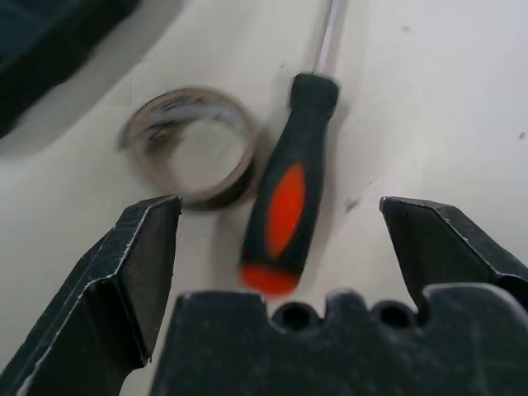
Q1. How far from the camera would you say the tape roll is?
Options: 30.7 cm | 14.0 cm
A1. 14.0 cm

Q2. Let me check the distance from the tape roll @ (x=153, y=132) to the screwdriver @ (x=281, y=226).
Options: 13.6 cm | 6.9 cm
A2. 6.9 cm

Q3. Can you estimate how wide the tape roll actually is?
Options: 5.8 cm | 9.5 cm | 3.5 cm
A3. 5.8 cm

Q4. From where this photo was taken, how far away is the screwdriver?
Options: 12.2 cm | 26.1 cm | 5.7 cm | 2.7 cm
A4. 12.2 cm

